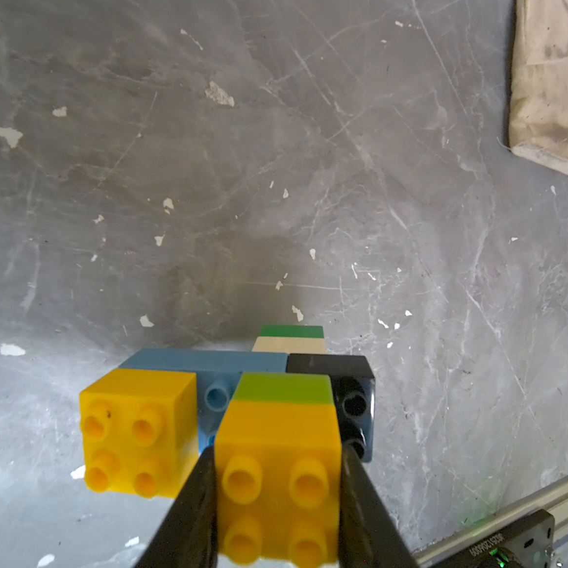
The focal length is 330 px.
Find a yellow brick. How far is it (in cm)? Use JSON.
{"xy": [138, 405], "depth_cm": 9.9}
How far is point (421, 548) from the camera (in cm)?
27.2
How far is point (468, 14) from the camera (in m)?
0.246
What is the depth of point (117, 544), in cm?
16.7
